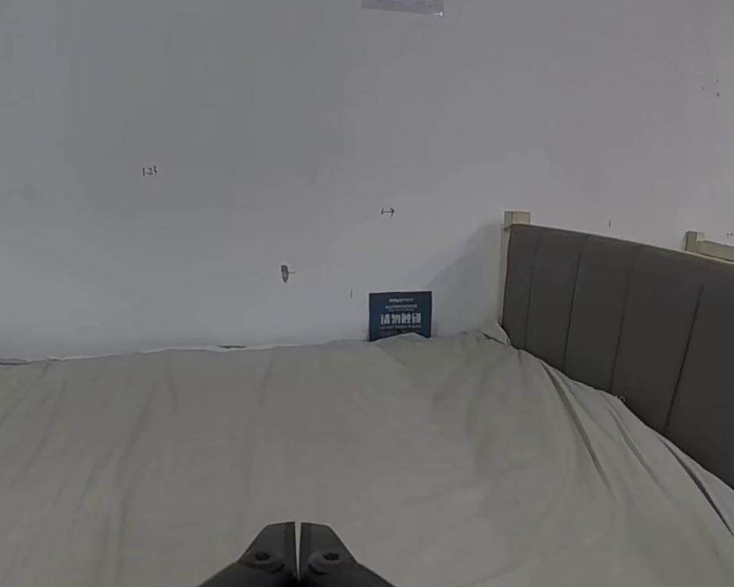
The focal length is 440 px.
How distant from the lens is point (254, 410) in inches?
28.85

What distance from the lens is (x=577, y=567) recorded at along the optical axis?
38.0 centimetres

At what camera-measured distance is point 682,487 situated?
45.3 centimetres

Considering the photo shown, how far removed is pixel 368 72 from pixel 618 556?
45.09 inches

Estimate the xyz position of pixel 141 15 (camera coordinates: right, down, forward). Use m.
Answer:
(-0.561, -0.758, 0.929)

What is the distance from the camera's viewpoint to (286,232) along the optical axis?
3.708 feet

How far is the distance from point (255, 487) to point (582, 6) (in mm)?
1601

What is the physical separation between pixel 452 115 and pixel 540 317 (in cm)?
59.0

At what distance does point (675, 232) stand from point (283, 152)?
1.380m

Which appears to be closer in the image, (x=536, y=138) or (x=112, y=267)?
(x=112, y=267)

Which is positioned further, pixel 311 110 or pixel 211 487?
pixel 311 110

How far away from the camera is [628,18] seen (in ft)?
3.938

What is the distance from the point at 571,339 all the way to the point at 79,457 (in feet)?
3.000

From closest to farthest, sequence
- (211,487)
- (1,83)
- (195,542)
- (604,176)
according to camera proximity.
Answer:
1. (195,542)
2. (211,487)
3. (1,83)
4. (604,176)

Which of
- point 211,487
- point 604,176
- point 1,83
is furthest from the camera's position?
point 604,176

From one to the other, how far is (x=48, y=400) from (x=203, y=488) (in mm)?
468

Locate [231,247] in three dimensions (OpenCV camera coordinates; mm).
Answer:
(-347, -124, 1107)

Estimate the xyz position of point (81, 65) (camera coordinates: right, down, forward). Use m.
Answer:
(-0.729, -0.633, 0.921)

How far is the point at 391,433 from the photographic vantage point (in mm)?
661

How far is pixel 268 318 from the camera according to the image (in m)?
1.159

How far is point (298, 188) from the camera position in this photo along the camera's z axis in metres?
1.115

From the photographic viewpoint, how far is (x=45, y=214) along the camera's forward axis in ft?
3.199

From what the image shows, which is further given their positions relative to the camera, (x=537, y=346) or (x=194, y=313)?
(x=194, y=313)
